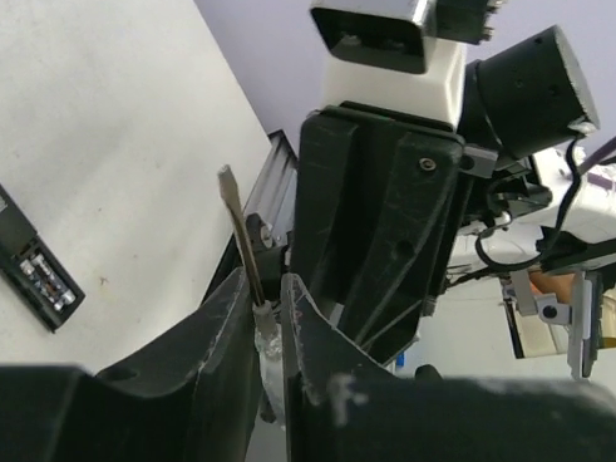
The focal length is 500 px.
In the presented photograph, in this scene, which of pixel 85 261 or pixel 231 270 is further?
pixel 231 270

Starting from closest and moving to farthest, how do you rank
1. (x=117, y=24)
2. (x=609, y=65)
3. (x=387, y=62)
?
(x=387, y=62) < (x=117, y=24) < (x=609, y=65)

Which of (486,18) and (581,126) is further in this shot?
(581,126)

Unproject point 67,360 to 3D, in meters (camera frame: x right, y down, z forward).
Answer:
(-0.173, 0.093, 0.344)

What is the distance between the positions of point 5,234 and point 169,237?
187 millimetres

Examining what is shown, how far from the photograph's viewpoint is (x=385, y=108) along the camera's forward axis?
8.15 inches

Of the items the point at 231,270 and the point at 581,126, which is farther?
the point at 231,270

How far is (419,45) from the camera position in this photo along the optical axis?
0.174 metres

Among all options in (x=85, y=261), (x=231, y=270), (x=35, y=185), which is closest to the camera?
(x=35, y=185)

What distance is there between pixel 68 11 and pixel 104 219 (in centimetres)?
19.3

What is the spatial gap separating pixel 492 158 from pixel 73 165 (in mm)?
330

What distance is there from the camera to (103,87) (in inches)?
17.70

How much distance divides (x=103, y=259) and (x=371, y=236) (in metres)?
0.275

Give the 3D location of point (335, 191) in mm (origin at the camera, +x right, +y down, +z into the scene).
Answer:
(11, -16, 202)

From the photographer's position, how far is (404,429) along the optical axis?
0.032m

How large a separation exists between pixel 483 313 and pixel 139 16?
9.536 feet

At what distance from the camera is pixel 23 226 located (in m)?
0.322

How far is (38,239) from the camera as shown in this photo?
1.087 feet

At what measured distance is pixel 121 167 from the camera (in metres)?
0.445

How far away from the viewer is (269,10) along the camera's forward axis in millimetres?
683

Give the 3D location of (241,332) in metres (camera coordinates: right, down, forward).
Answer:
(-0.016, 0.024, 0.117)

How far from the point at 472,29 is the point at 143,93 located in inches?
16.11

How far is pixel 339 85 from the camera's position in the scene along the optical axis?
21.0 cm
